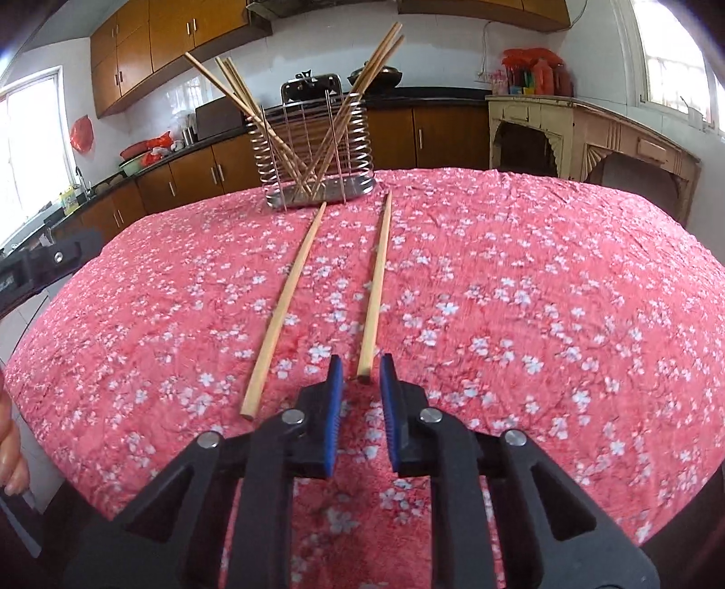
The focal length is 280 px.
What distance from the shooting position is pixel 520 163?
44.22 inches

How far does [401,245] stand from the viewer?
223 mm

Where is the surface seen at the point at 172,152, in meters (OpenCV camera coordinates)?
(-1.474, -1.120, 1.590)

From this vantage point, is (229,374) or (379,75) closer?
(229,374)

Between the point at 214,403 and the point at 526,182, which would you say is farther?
the point at 526,182

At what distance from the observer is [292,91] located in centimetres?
122.2

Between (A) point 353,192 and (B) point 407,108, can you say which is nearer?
(A) point 353,192

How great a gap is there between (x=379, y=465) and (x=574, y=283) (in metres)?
0.183

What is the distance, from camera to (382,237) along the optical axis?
9.09 inches

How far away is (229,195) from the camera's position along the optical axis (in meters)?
0.447

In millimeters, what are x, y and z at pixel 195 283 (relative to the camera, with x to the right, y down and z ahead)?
(-150, -11, 220)

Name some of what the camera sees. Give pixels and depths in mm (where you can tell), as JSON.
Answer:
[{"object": "wire spiral chopstick holder", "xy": [316, 153]}, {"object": "pink floral-cloth counter", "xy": [543, 295], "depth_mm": 158}]

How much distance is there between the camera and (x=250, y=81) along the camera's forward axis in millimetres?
1430

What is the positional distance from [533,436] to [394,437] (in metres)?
0.072

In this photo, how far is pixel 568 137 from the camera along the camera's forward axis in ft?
1.639

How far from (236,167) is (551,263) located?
5.287 ft

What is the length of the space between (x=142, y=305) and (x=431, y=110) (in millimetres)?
1412

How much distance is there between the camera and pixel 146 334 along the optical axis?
0.171 meters
